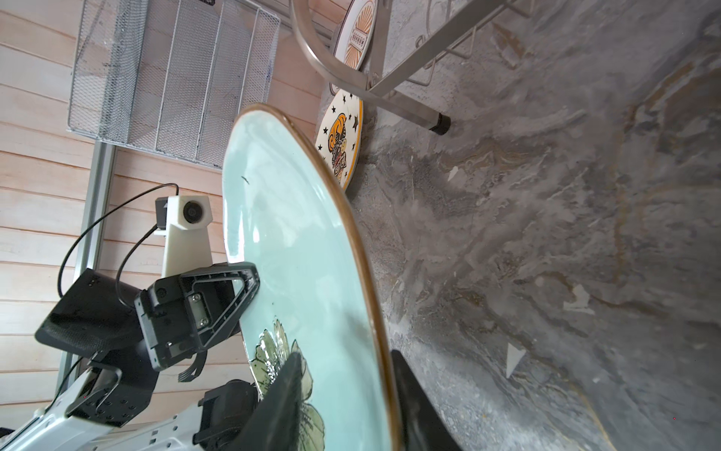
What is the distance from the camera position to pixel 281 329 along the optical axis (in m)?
0.175

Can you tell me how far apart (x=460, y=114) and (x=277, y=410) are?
0.234 meters

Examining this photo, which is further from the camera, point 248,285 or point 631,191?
point 248,285

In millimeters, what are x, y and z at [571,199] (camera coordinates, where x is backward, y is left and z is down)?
(-137, -125, -11)

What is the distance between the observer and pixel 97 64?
0.444m

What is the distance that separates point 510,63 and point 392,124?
146 millimetres

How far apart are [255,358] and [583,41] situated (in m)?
0.303

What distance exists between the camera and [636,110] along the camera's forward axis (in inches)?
4.71

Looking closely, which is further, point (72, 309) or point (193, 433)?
point (193, 433)

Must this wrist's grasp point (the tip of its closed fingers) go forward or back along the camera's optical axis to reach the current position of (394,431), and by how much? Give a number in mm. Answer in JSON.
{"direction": "back", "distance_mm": 29}

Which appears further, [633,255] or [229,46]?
[229,46]

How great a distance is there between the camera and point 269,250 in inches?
6.89

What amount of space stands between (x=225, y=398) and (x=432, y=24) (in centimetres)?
54.1

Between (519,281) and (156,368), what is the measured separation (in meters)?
0.274

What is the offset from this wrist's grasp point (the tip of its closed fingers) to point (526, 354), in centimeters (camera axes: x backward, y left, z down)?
(-5.0, -10.7, 2.1)

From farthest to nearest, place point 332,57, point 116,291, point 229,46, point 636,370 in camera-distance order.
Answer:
1. point 229,46
2. point 116,291
3. point 332,57
4. point 636,370

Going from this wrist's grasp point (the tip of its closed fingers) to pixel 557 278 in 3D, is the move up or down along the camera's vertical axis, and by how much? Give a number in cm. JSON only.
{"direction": "up", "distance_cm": 2.1}

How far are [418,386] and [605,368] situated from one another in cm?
10.9

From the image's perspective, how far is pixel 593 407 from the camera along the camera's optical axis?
0.117m

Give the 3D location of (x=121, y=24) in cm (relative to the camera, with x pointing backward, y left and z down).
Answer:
(-46.8, 41.1, -34.5)

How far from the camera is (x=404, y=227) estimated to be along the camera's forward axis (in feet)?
0.862

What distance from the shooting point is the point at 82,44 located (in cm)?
41.5

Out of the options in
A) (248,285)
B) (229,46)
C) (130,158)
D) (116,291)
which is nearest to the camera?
(248,285)

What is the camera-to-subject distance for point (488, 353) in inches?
6.44

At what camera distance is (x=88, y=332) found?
0.769ft

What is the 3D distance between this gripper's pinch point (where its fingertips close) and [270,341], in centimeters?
11.7

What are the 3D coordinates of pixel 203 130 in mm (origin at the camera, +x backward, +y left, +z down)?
(-518, 285, -175)
